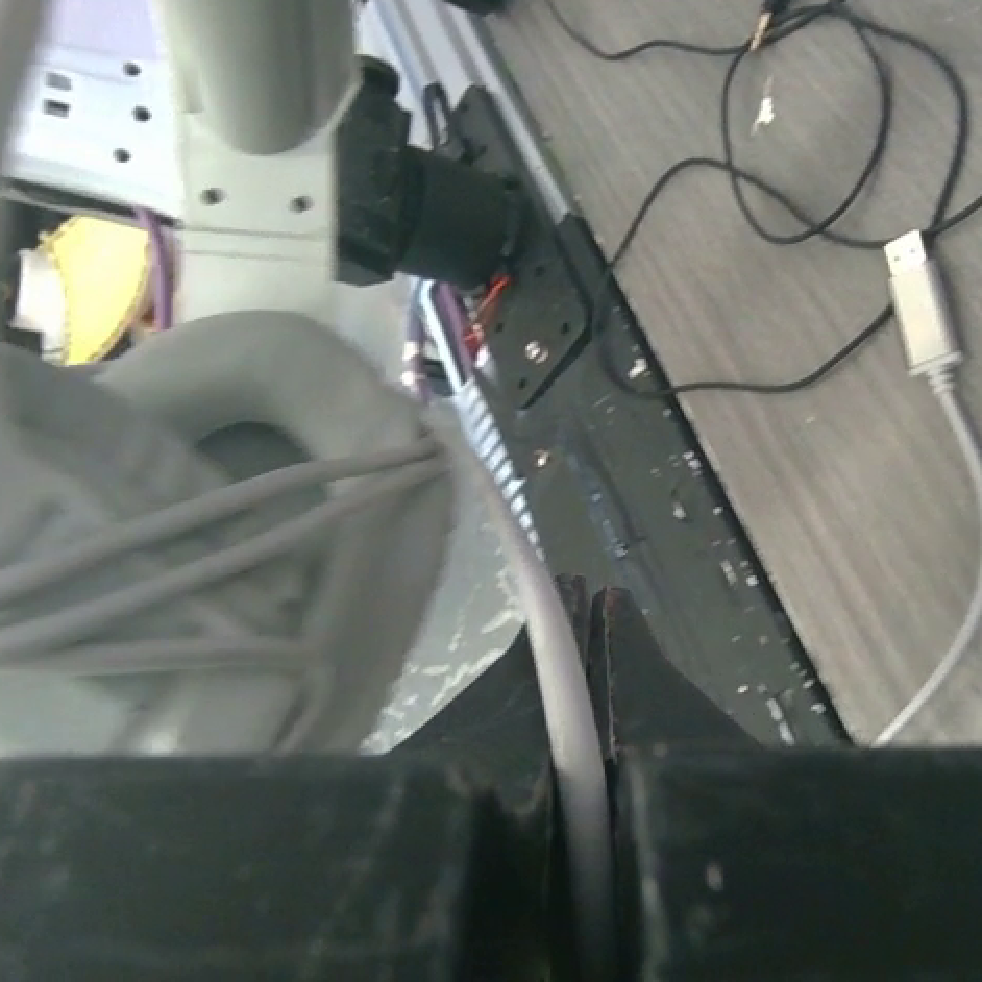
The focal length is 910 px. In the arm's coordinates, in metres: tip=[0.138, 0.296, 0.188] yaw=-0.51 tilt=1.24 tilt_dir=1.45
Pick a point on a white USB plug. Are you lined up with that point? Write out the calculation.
White USB plug: at (916, 288)
Going straight down, the gripper lands at: (590, 601)
Gap right in the image: about -0.025 m, ignoring height (the point only appears right of the landing spot because of the viewpoint)
Gap up in the image: about 0.112 m
Image right, in the arm's axes = (cos(yaw), sin(yaw)) = (cos(-0.51), sin(-0.51)) = (0.873, -0.488)
Image up, in the arm's axes = (-sin(yaw), cos(yaw)) = (0.488, 0.873)
Move = gap right * image right + gap up * image up = -0.025 * (0.873, -0.488) + 0.112 * (0.488, 0.873) = (0.033, 0.110) m
Target = tip + move = (0.138, 0.296) + (0.033, 0.110) = (0.171, 0.406) m
Distance to move = sqrt(0.033^2 + 0.110^2) = 0.115 m
Lined up (within 0.02 m)? 0.115 >= 0.02, so no
